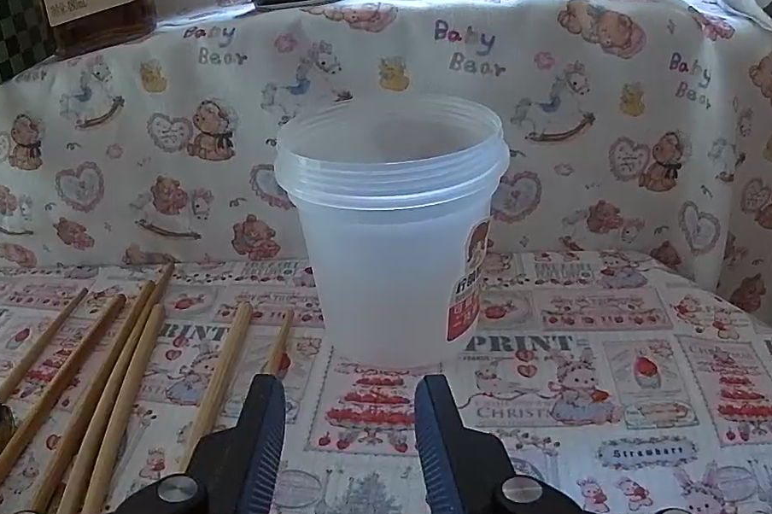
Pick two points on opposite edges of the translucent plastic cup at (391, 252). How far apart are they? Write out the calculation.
True span ≈ 13.5 cm
Opposite edges: (391, 96), (391, 368)
Apparent span = 368 - 96 = 272 px
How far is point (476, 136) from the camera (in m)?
0.22
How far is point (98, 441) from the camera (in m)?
0.20
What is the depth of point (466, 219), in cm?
19.6
